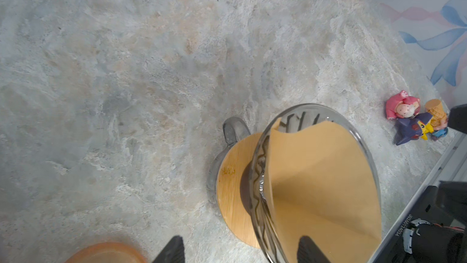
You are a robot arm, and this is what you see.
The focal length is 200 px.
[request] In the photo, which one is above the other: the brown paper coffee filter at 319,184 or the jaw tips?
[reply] the brown paper coffee filter at 319,184
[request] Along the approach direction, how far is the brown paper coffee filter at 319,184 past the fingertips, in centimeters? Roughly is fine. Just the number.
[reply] 7
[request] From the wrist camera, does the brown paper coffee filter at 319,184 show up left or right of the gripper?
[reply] right
